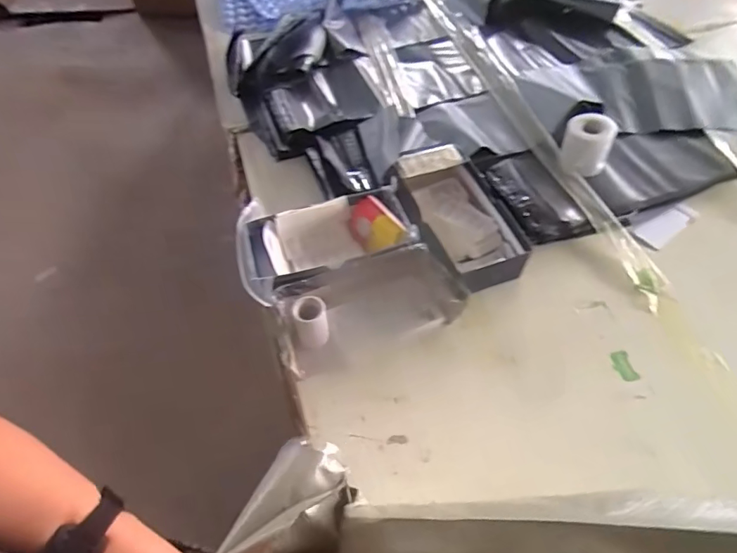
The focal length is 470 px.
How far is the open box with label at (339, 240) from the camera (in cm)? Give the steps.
Opposite edges: (237, 265), (396, 199)
Real size ~ 24.0 cm
Size in pixels = sqrt((396 - 237)**2 + (265 - 199)**2) = 172 px
Depth = focal length * real size / size in pixels = 470 * 24.0 / 172 = 65.6 cm
